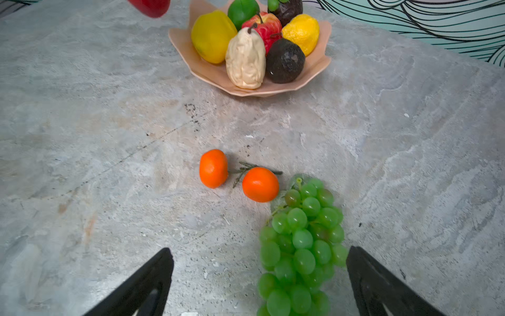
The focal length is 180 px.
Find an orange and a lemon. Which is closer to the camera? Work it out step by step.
Orange: pixel (260, 182), depth ≈ 19.2 cm
Lemon: pixel (300, 31), depth ≈ 27.0 cm
Depths: 19.2 < 27.0
Closer: orange
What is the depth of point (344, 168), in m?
0.251
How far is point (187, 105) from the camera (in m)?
0.286
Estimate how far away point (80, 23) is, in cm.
36.8
